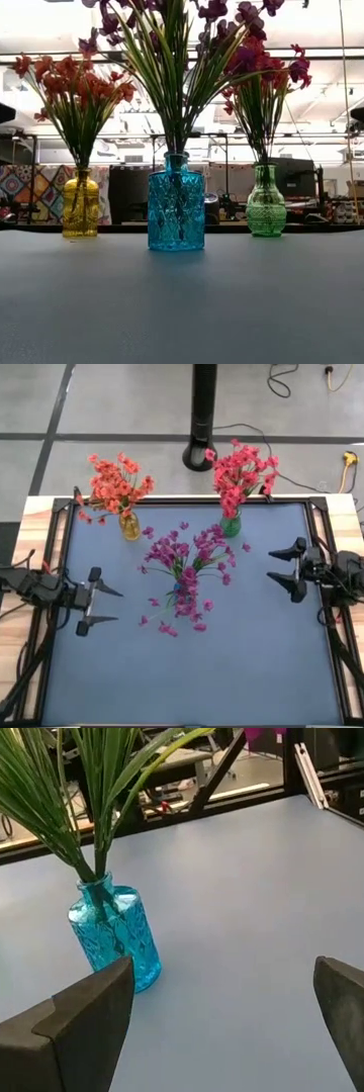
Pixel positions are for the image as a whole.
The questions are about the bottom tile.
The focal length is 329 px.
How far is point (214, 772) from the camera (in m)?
0.672
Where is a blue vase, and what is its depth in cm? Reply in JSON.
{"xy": [114, 933], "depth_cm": 27.4}
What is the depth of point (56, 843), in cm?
23.3
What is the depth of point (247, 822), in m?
0.630
